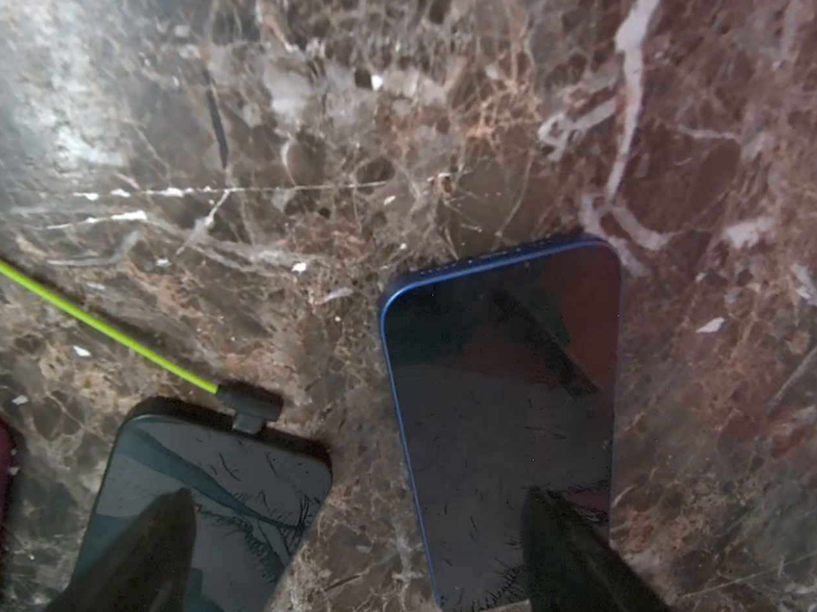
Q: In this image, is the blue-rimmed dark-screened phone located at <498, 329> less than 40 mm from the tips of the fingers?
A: Nope.
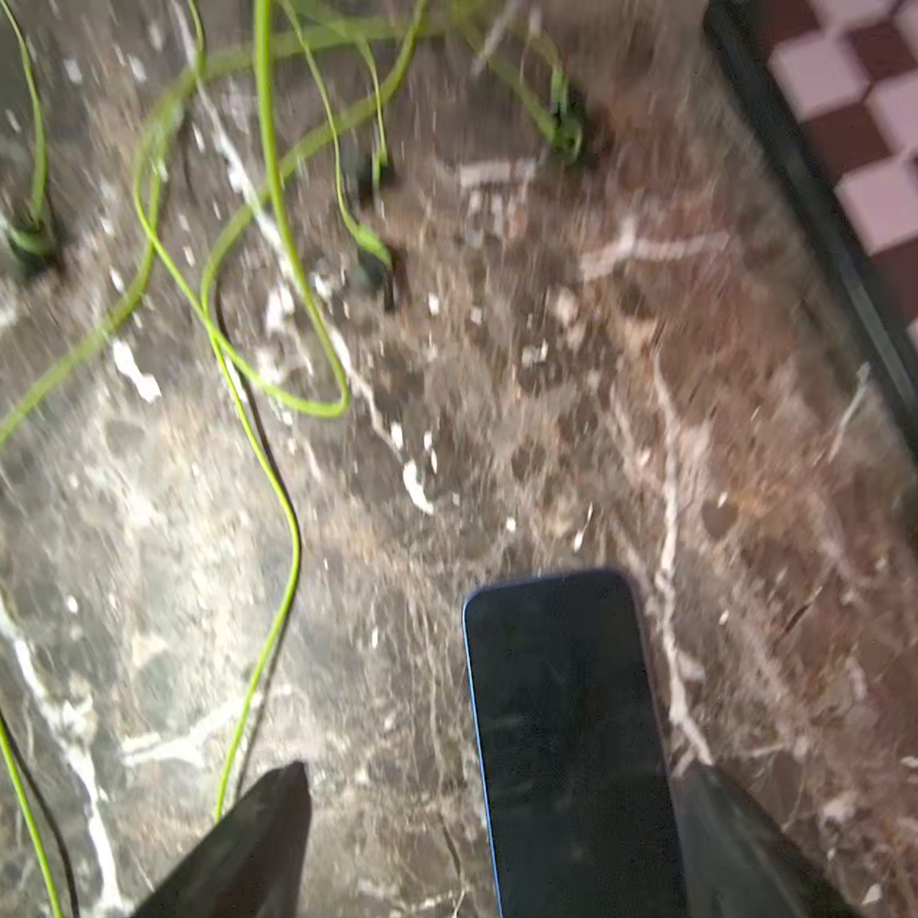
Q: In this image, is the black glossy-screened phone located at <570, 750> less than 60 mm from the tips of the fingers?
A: Nope.
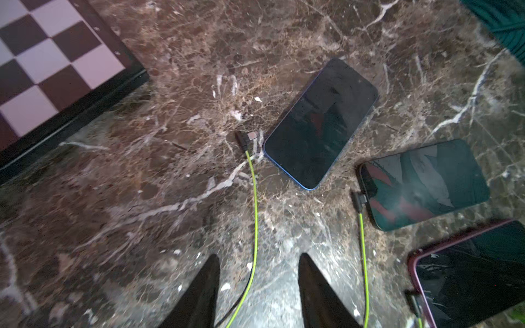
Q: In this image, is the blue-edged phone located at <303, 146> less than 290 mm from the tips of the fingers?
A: Yep.
